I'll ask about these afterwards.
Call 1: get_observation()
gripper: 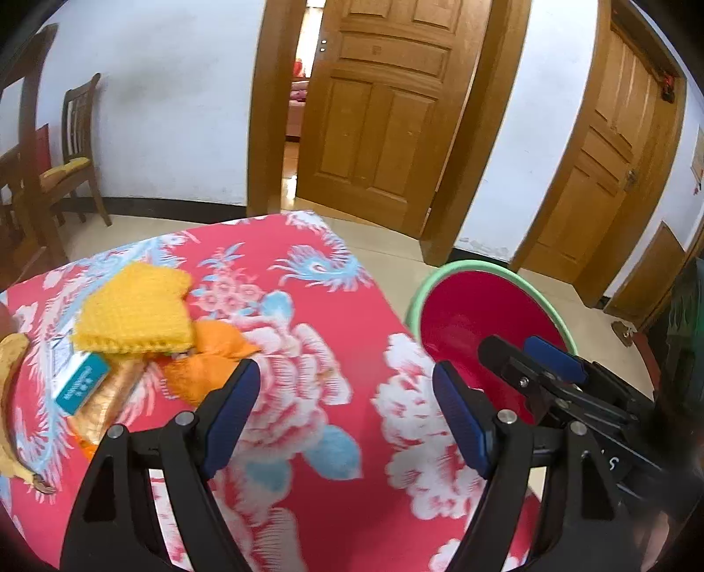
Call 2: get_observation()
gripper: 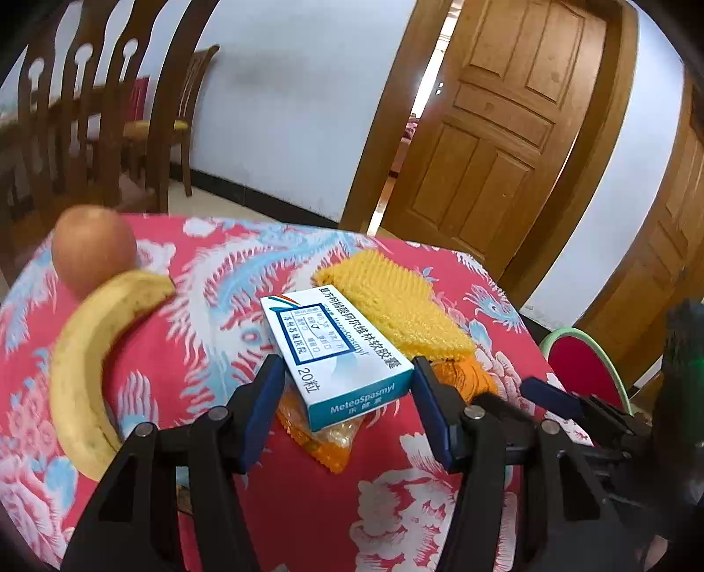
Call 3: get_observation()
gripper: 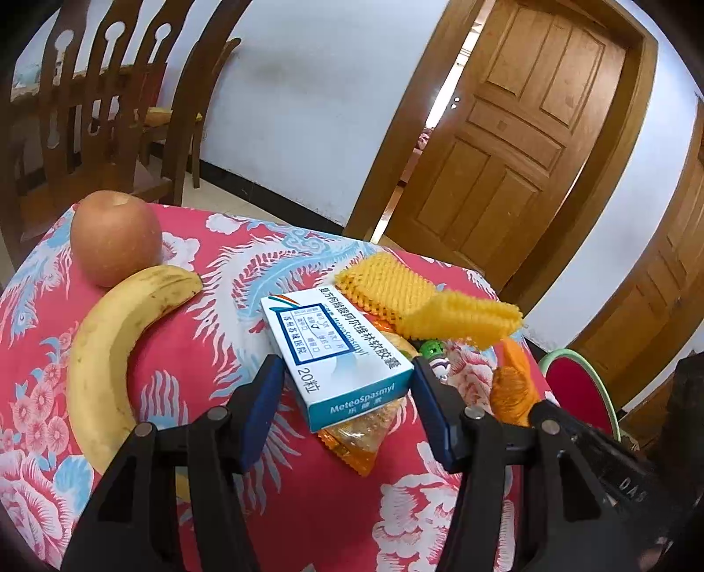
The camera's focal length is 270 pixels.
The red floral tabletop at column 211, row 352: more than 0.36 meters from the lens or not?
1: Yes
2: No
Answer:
2
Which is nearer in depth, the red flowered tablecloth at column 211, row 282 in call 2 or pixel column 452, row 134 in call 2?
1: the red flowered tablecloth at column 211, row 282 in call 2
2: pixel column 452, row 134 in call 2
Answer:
1
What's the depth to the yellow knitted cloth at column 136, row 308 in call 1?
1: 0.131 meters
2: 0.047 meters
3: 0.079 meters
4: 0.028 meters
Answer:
1
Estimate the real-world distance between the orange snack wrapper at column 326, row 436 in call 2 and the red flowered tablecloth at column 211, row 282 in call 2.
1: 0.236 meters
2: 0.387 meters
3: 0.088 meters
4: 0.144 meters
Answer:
4
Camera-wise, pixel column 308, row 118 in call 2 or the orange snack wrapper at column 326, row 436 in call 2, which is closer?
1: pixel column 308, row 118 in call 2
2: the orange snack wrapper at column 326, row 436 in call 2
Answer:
2
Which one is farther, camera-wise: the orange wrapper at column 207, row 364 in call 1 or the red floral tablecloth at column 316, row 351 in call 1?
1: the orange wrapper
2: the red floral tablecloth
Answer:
2
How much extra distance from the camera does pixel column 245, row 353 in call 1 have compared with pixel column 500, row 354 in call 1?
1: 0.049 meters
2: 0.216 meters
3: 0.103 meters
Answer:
1
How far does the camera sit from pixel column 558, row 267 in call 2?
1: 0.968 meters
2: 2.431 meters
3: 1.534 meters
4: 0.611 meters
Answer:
1
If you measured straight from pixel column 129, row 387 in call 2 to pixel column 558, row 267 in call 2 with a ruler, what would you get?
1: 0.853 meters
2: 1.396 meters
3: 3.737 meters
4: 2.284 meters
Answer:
2
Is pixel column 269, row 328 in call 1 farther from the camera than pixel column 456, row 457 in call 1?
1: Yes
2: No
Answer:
1
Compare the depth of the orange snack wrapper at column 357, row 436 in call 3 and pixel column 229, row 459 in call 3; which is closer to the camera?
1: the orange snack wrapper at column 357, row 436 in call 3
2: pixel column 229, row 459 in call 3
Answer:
2
